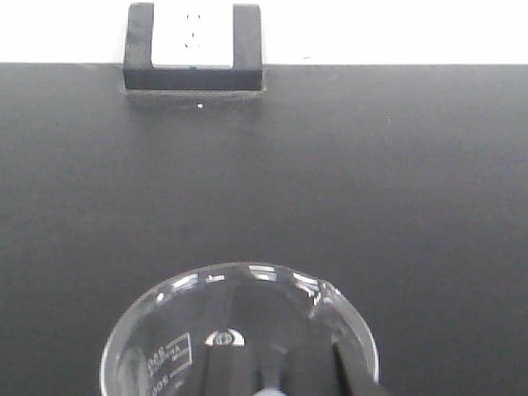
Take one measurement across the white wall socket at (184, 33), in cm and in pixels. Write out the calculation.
True span ≈ 8.4 cm
Edge pixels: (153, 33), (232, 33)
Span in pixels = 232 - 153 = 79 px
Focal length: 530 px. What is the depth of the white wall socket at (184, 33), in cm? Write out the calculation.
Depth = focal length × true span / span in pixels = 530 × 8.4 / 79 = 56.4 cm
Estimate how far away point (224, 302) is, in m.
0.176
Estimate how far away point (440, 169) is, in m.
0.439
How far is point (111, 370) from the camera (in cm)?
14.1
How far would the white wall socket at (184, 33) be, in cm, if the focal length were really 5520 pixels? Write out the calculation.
Depth = focal length × true span / span in pixels = 5520 × 8.4 / 79 = 586.9 cm
